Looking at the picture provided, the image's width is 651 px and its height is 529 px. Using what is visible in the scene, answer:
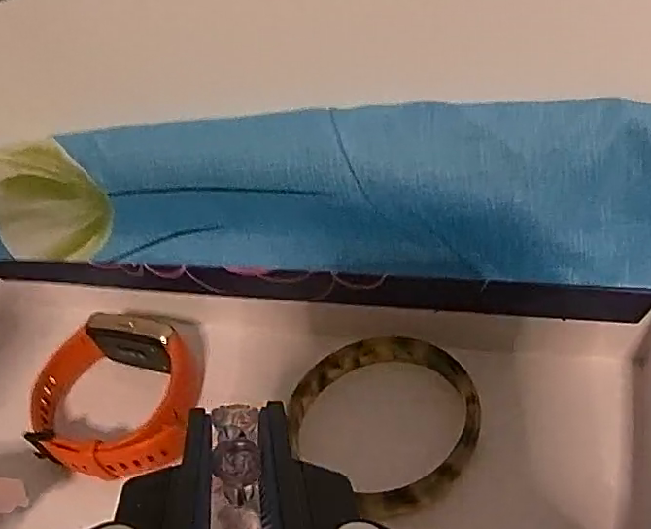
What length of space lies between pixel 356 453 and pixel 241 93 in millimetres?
171

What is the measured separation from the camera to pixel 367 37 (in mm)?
231

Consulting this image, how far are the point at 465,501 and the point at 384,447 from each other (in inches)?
1.22

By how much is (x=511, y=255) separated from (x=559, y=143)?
50 millimetres

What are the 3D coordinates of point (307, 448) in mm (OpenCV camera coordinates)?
(-5, 58, 181)

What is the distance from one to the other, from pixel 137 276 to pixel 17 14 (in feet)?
0.559

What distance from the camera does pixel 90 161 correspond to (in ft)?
0.994

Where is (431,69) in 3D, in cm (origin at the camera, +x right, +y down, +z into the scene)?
(4.5, -7.8, 23.1)

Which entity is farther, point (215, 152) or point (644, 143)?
point (215, 152)

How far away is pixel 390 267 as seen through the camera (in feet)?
0.854

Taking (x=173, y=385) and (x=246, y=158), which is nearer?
(x=173, y=385)

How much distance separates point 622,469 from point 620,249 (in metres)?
0.097

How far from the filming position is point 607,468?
15.3 centimetres

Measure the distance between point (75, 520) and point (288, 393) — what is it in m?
0.086

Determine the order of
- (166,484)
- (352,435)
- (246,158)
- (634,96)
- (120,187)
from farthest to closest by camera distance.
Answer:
(120,187)
(246,158)
(634,96)
(352,435)
(166,484)

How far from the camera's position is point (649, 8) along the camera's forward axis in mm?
182

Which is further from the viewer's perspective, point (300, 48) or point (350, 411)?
point (300, 48)

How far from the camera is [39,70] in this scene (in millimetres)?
294

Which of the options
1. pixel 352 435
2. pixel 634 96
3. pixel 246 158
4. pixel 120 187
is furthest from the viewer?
pixel 120 187

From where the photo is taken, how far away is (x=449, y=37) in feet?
0.718

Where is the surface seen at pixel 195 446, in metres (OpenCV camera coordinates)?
(-0.023, 0.033, 0.103)

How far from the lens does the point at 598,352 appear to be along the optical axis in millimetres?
175

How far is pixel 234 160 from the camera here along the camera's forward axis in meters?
0.270
